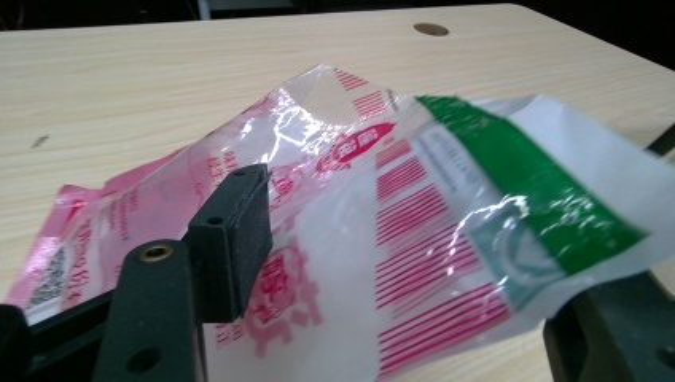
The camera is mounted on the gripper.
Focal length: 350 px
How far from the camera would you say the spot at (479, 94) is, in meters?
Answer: It's roughly 0.356 m from the lens.
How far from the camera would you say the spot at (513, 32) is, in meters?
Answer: It's roughly 0.506 m from the lens.
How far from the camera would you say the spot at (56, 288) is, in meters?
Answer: It's roughly 0.155 m from the lens.
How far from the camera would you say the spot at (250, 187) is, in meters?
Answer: It's roughly 0.096 m from the lens.
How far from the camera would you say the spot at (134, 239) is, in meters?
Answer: It's roughly 0.162 m from the lens.
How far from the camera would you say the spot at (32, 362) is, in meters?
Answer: It's roughly 0.061 m from the lens.
